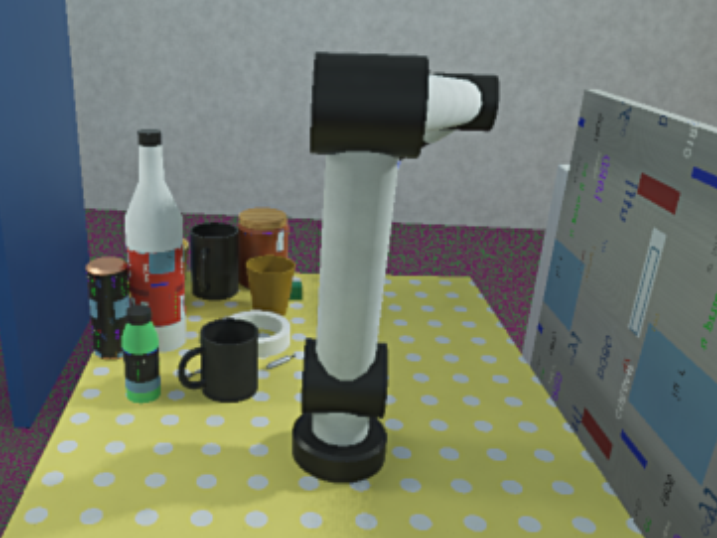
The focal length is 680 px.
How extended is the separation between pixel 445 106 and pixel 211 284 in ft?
1.73

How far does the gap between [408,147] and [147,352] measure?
42.9 cm

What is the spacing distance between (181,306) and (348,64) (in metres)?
0.52

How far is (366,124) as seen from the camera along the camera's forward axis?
0.51 meters

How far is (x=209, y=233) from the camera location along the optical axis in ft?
3.66

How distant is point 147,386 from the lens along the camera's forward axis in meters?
0.80

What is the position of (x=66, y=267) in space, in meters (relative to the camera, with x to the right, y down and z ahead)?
(-1.144, -0.009, 2.541)

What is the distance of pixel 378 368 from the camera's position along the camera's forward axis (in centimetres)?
67.7

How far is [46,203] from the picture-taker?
229.3 cm

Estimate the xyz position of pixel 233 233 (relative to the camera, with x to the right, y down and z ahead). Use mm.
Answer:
(-208, -59, 1106)

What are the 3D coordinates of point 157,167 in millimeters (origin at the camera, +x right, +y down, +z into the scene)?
(-257, -130, 844)

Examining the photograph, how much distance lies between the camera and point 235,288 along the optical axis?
1102 mm

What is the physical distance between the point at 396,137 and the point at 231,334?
0.44 metres

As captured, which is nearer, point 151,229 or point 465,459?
point 465,459

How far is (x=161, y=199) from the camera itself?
2.794 feet

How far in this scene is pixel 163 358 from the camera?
2.964ft

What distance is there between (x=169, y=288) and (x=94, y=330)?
0.377ft

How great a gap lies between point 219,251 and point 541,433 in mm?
537

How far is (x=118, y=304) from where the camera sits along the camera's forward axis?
0.86 meters
